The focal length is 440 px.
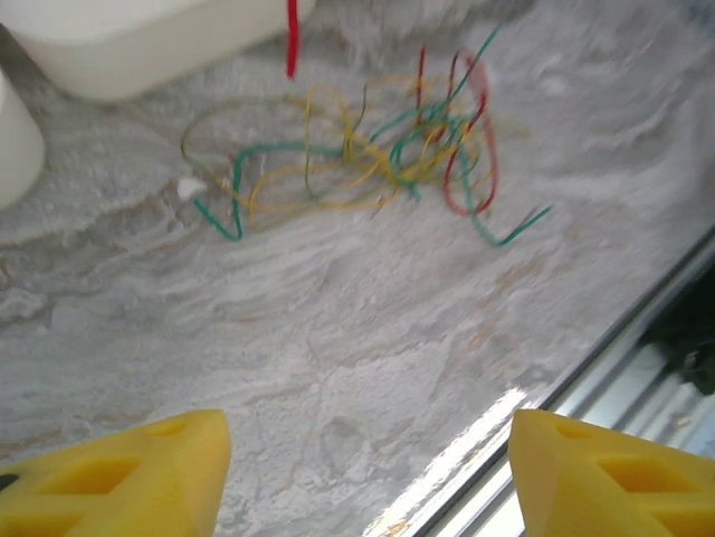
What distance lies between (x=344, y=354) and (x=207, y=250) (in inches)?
4.99

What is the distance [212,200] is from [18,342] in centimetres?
15.7

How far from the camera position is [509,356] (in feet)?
1.121

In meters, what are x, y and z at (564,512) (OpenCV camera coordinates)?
(0.032, 0.039, 0.070)

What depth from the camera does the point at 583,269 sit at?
37.9cm

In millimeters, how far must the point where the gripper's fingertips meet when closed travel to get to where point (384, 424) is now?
229

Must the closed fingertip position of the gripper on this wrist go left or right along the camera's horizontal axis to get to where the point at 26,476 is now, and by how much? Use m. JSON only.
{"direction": "left", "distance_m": 0.051}

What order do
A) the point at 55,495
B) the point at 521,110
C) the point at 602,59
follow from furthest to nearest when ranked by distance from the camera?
the point at 602,59, the point at 521,110, the point at 55,495

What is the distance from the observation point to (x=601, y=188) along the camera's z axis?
40.9 centimetres

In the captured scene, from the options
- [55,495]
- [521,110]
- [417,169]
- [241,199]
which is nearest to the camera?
[55,495]

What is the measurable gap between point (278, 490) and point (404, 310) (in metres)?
0.152

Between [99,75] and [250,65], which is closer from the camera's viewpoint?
[99,75]

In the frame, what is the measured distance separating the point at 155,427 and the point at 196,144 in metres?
0.309

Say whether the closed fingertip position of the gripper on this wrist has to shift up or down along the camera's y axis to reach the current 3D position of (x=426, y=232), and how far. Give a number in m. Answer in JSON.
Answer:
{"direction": "up", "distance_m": 0.065}

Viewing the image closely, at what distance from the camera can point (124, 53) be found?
0.295 meters

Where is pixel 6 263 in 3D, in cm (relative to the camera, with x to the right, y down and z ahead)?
(-24.2, -0.4, 29.4)

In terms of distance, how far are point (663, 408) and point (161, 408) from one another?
38.2 cm

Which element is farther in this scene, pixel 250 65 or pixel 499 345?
pixel 250 65

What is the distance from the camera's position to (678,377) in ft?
1.192

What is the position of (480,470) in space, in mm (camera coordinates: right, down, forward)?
(84, 144, 311)

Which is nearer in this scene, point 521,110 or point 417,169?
point 417,169

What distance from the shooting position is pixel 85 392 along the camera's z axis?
280 millimetres

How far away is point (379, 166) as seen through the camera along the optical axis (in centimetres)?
37.2

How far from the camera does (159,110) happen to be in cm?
35.0

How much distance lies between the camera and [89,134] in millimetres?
333

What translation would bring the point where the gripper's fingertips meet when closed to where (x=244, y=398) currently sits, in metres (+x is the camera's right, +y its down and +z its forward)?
(-0.082, 0.053, 0.204)

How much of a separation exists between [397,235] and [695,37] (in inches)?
17.94
